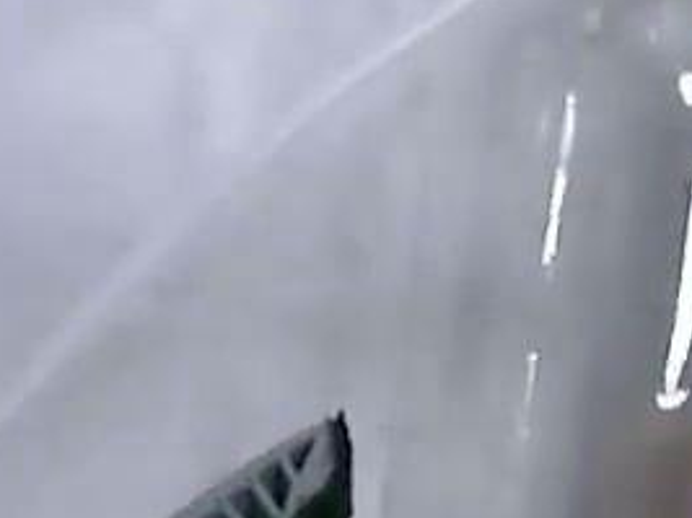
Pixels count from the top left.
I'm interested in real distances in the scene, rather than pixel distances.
What is the distance between point (29, 436) and point (257, 94), measured point to point? Round it. -> Around 6 cm, point to point.
So how far away from us is point (40, 148) in this picture? Round it. -> The camera is 16 cm from point (40, 148).
Say the depth of point (29, 436). Round it. -> 16 cm from the camera.
What's the as-the-crow-flies distance from point (138, 444) to point (517, 462)? Round it. -> Best guess: 5 cm.
